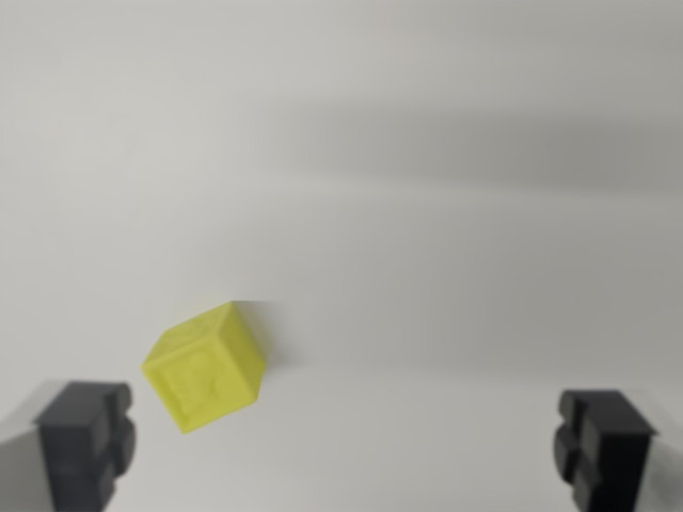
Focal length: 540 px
> Any idea how wide the small yellow plastic cube is?
A. 7 centimeters
B. 13 centimeters
A. 7 centimeters
> Depth of the small yellow plastic cube from the viewer?
A. 52 centimeters
B. 34 centimeters
C. 23 centimeters
B. 34 centimeters
